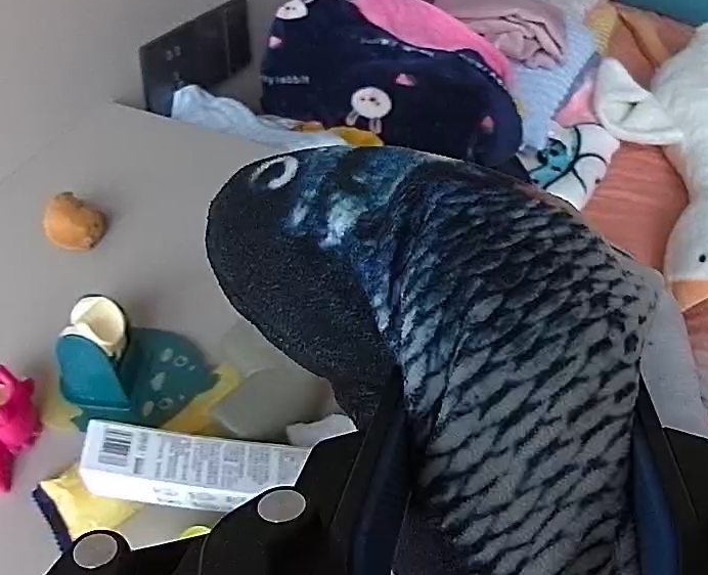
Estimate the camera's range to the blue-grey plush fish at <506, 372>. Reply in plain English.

The estimated depth of the blue-grey plush fish at <506, 372> from the camera is 10.1 cm.

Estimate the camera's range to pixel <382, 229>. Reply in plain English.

The estimated depth of pixel <382, 229> from the camera is 12.1 cm.

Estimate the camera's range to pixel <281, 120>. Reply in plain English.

The estimated depth of pixel <281, 120> from the camera is 69.7 cm.

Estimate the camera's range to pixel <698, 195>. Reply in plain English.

The estimated depth of pixel <698, 195> from the camera is 81.6 cm.

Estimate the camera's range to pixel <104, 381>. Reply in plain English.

The estimated depth of pixel <104, 381> from the camera is 31.3 cm.

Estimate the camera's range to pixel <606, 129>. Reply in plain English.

The estimated depth of pixel <606, 129> from the camera is 94.6 cm.

